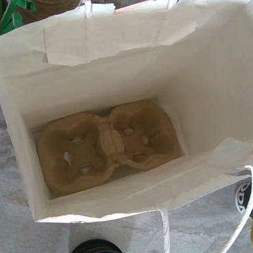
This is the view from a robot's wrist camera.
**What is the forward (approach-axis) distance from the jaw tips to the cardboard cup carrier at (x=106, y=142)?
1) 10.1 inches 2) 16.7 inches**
1) 10.1 inches

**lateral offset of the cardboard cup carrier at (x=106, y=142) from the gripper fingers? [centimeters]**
left: 1.3 centimeters

